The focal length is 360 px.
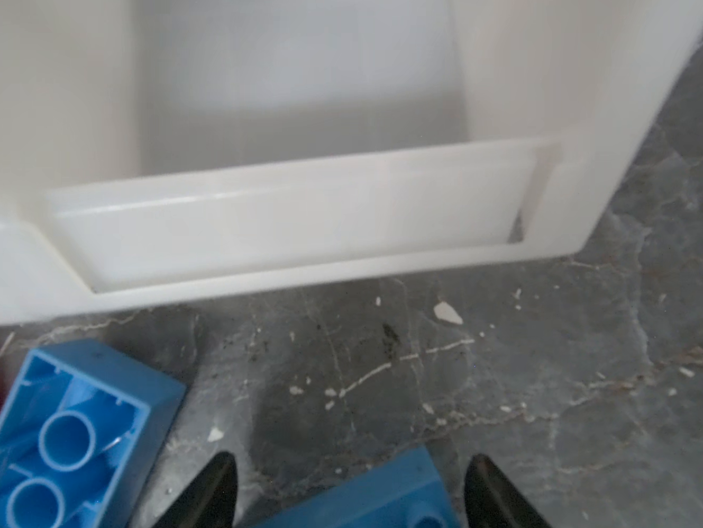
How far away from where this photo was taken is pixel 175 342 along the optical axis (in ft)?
0.350

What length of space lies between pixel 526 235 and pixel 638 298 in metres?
0.063

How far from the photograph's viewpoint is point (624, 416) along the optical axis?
0.107m

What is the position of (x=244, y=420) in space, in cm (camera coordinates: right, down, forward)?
(-3.2, 4.4, 10.6)

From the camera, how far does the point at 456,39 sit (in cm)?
11.0

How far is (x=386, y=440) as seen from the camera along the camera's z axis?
0.106m

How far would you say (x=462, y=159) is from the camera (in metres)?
0.066

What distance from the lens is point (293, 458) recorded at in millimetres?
105

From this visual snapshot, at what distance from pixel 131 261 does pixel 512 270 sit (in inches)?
3.97

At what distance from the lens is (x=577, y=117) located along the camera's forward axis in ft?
0.203

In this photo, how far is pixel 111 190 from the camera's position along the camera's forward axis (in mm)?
63

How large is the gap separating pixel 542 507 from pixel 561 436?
0.067 ft

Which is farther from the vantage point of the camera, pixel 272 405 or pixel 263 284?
pixel 272 405

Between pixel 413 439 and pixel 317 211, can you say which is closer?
pixel 317 211

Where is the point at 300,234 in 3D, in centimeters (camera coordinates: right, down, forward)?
(-1.0, -0.5, 7.1)

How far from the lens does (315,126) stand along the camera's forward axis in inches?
4.28

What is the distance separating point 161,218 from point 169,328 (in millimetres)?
53

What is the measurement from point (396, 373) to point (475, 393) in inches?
0.97

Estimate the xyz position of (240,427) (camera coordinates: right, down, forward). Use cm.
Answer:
(-3.3, 4.5, 10.5)

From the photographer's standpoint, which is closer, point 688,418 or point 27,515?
point 27,515
